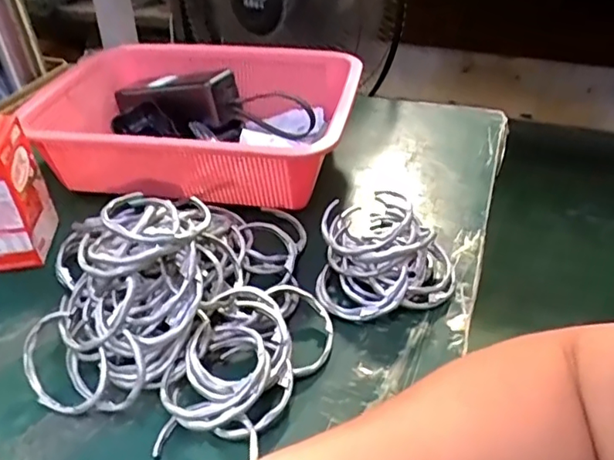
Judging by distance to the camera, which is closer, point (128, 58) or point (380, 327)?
point (380, 327)

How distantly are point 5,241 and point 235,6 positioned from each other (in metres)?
0.51

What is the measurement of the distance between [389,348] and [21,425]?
9.38 inches

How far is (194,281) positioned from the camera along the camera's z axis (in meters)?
0.36

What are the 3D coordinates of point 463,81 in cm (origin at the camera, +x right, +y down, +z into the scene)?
(59.5, -56.7, 220.0)

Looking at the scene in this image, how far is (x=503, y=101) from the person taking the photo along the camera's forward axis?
2398 millimetres

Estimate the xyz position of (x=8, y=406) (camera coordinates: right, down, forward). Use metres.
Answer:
(-0.189, 0.112, 0.362)

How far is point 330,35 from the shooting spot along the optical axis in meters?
0.90

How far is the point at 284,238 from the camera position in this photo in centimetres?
45.4

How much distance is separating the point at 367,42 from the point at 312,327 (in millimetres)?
542

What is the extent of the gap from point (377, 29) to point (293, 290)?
49.0cm

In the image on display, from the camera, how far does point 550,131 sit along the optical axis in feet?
6.64

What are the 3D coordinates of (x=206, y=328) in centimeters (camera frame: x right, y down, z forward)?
(-6.6, 6.5, 37.6)

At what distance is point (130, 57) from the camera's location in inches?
24.62

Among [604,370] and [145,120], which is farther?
[145,120]

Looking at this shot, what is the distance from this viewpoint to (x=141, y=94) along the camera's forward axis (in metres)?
0.57

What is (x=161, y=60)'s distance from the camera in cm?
63.2

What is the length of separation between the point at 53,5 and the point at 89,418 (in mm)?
1832

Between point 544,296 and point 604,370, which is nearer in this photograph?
point 604,370

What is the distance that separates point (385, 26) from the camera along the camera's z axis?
2.469 feet

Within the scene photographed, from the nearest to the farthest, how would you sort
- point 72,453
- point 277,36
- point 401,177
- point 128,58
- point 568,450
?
point 568,450 < point 72,453 < point 401,177 < point 128,58 < point 277,36

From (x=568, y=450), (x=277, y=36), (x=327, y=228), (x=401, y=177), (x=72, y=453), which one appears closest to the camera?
(x=568, y=450)

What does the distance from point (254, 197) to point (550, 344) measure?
277mm
